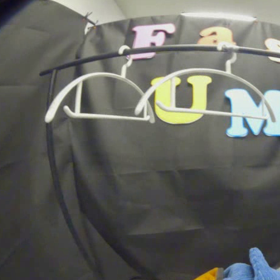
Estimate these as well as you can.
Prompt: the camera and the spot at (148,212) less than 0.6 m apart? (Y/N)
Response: N

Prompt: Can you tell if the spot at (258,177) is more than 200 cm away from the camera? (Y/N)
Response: N

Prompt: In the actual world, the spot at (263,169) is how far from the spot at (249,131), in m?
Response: 0.275 m

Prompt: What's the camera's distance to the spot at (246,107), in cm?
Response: 100.8 cm

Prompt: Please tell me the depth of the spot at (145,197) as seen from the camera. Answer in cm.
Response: 109.9 cm

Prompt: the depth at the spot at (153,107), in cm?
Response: 111.9 cm

